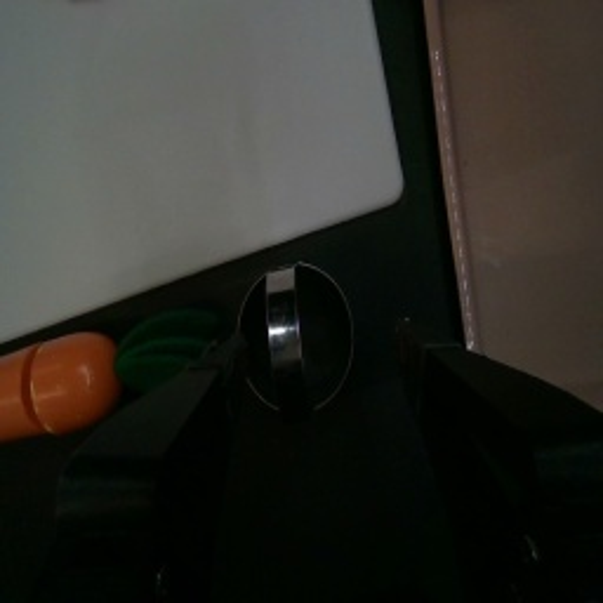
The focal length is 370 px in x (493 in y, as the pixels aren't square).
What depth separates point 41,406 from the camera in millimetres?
180

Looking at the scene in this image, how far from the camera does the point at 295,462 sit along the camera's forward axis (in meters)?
0.194

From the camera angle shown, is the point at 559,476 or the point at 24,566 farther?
the point at 24,566

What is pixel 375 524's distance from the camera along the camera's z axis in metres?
0.193

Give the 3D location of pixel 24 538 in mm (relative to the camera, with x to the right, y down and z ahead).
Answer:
(-163, 105, 215)

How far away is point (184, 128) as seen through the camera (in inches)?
7.66

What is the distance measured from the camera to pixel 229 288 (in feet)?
0.639

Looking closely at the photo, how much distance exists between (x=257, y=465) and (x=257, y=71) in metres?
0.152

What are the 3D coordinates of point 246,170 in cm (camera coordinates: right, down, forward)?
(-2.9, -4.9, 18.9)

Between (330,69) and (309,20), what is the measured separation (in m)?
0.022

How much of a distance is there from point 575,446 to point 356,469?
13.1 cm

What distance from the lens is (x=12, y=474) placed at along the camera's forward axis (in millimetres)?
214

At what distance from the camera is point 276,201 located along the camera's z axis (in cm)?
18.7

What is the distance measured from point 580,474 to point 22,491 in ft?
0.877

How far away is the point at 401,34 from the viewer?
184 millimetres

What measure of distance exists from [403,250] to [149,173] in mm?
138

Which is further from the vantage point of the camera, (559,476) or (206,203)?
(206,203)

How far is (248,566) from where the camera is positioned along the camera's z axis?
7.75 inches

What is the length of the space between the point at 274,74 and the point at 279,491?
161mm

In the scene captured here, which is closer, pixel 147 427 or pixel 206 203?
pixel 147 427

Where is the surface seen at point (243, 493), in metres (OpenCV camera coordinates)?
(-0.032, 0.077, 0.196)
